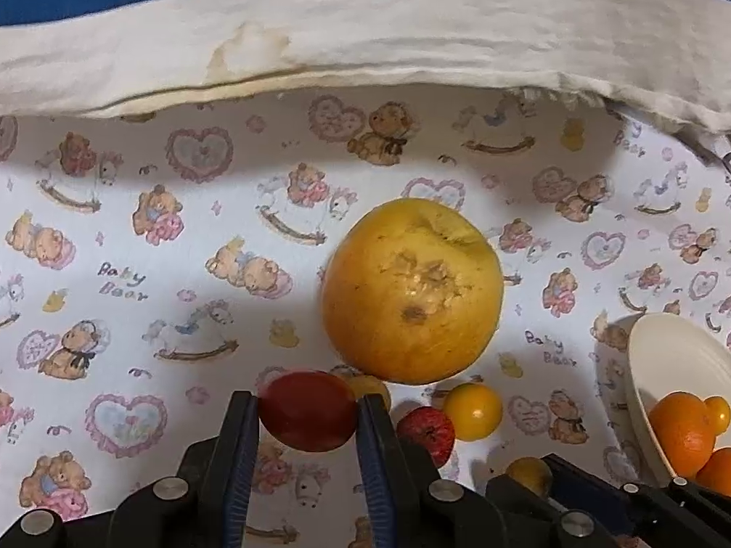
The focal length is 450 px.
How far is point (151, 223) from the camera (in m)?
0.24
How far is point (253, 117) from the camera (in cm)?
21.6
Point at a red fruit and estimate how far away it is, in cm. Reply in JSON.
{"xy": [427, 426], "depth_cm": 17.4}
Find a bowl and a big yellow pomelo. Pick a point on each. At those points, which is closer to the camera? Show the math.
Bowl: pixel (673, 354), depth: about 25.0 cm
Big yellow pomelo: pixel (411, 298), depth: about 17.4 cm
Compare the depths: 17.4 < 25.0
Closer: big yellow pomelo
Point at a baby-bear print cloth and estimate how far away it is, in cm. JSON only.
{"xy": [80, 288], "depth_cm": 23.1}
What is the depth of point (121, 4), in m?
0.13
